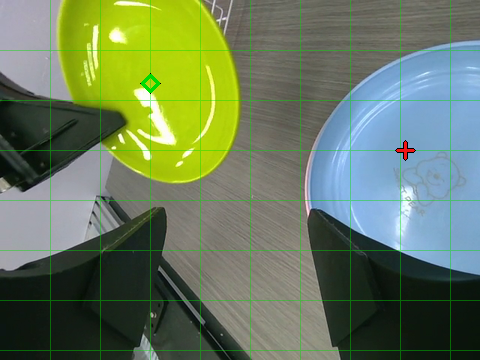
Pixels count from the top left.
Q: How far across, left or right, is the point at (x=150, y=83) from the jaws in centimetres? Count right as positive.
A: -6.7
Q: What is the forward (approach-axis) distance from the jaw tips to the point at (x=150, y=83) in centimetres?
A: 11.6
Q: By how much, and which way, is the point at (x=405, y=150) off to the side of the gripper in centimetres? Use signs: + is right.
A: 14.1
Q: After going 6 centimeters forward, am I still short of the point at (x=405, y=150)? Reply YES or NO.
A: YES
